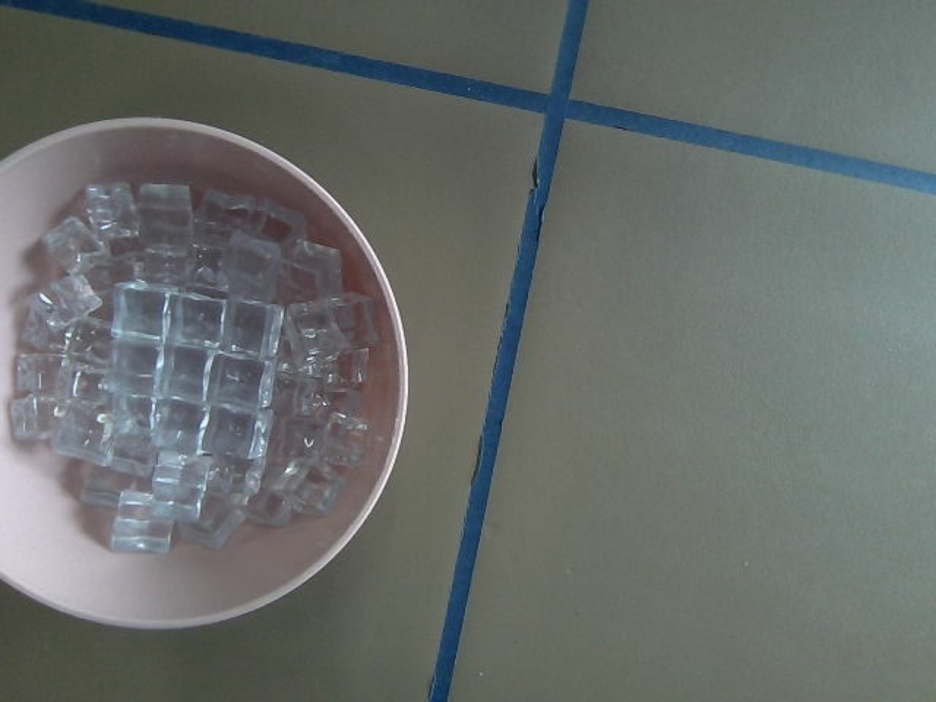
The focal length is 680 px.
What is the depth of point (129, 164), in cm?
29.2
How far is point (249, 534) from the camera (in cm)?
31.8
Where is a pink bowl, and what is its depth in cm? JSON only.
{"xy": [56, 559], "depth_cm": 29.0}
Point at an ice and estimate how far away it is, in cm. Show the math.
Position in the image: (73, 244)
Edges: (58, 262), (90, 230)
Size in the image = √((90 − 58)² + (262 − 230)²) = 45 px
Physical size ≈ 2.1 cm
Distance = focal length × physical size ÷ size in the image = 680 × 2.1 ÷ 45 = 31.7 cm
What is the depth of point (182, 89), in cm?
35.2
